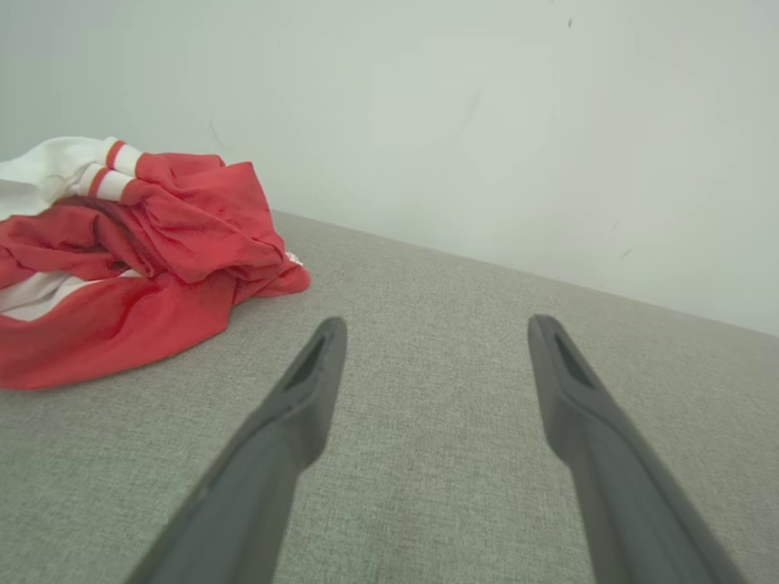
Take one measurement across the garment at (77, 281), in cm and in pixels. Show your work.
True size ≈ 11.6 cm
Edge pixels: (20, 156), (118, 371)
Size in the image = sqrt((118 - 20)^2 + (371 - 156)^2) = 236 px
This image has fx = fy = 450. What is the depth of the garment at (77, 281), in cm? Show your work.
Distance = focal length * true size / size in the image = 450 * 11.6 / 236 = 22.1 cm
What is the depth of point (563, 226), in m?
0.62
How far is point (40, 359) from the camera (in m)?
0.21
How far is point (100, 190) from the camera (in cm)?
22.7
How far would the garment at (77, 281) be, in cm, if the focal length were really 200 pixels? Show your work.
Distance = focal length * true size / size in the image = 200 * 11.6 / 236 = 9.8 cm
